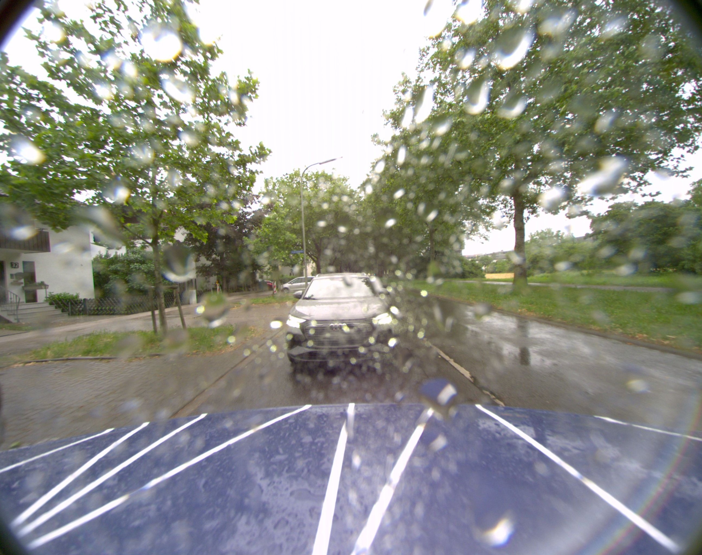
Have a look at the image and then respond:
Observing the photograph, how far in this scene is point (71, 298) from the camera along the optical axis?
42.3ft

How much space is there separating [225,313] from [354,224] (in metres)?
21.5

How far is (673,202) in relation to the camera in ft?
64.8

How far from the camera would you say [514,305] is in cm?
998

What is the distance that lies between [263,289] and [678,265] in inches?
1516

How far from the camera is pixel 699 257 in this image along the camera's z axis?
1847 cm

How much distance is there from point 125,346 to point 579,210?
46.1ft

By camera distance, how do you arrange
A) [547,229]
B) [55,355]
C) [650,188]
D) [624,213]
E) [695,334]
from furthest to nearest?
[547,229]
[624,213]
[650,188]
[55,355]
[695,334]

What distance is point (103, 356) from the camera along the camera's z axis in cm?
518

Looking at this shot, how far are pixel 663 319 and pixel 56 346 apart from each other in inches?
582

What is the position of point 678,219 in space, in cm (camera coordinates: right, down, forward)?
(2533, -469, 1917)

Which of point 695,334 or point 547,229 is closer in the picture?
point 695,334

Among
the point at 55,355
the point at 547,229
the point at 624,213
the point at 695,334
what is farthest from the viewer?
the point at 547,229

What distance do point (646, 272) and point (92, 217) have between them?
3430 centimetres

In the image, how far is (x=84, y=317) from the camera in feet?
41.1

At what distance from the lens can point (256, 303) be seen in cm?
1541

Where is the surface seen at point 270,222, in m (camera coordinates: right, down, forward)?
(-5.27, -3.70, 15.94)

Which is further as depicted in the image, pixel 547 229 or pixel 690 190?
pixel 547 229

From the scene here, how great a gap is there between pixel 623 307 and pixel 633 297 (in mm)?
2658

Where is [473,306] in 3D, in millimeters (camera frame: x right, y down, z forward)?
(5564, 1190, 11301)

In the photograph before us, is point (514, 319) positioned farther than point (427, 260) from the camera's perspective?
No

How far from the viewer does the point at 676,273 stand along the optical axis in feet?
64.9

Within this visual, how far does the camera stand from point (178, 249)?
2519 cm
